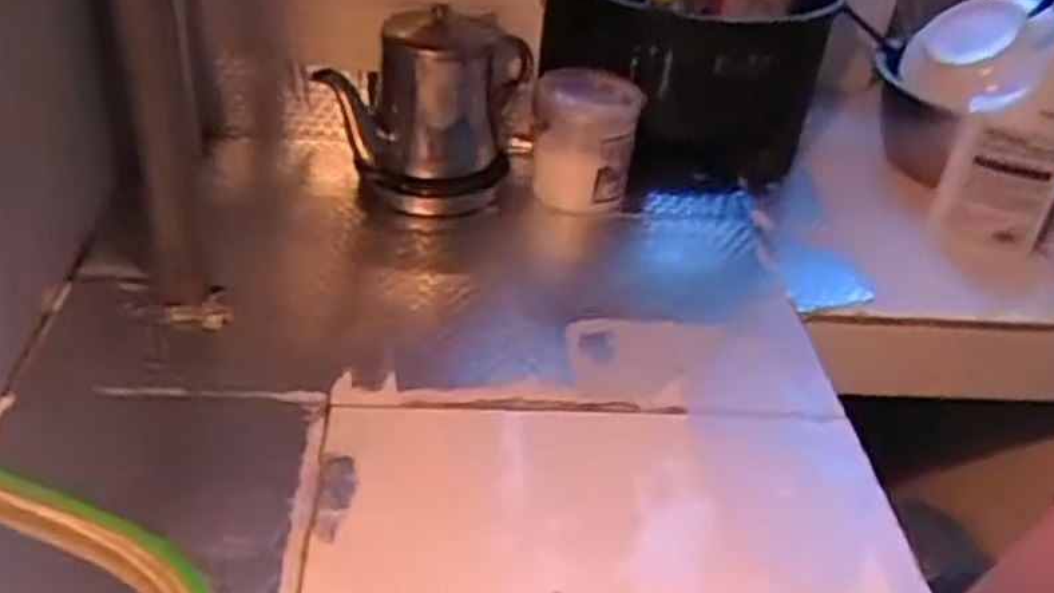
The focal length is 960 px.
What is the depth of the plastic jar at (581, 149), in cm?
82.2
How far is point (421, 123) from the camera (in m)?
0.722
